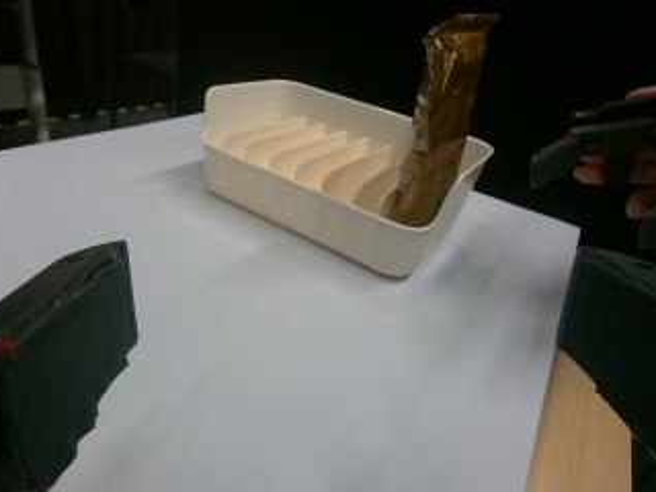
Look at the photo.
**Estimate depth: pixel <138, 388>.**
21.6cm

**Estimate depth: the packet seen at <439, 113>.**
29.7cm

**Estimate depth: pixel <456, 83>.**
29.1cm

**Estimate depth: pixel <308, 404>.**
22.9cm

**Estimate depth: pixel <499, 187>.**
82.4cm

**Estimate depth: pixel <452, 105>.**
29.9cm

